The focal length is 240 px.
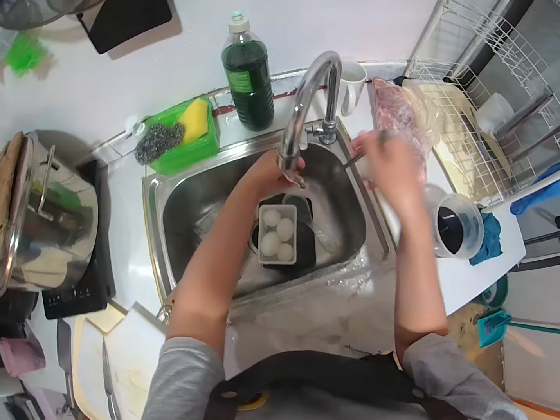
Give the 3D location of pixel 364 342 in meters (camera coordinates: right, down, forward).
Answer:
(0.154, 0.245, 0.374)

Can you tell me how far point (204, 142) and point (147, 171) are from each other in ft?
0.613

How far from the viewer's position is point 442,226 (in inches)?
17.46

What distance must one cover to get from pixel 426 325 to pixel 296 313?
0.226m

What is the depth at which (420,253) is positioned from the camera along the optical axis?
0.242 m

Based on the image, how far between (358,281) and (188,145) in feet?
1.330

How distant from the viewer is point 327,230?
60.5 cm

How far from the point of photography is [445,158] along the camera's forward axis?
455 mm

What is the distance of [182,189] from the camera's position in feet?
1.741

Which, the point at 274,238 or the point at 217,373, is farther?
the point at 274,238

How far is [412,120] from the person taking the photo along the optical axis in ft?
1.415

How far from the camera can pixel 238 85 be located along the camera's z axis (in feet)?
1.180

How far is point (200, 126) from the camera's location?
413mm

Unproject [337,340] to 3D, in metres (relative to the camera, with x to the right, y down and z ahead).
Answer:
(0.102, 0.236, 0.380)

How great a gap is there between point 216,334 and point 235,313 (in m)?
0.146

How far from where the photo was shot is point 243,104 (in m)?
0.432

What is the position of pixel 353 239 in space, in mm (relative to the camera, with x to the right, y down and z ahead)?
(187, 74, 592)

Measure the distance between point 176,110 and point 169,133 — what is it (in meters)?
0.085

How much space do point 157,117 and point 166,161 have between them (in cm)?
11.2
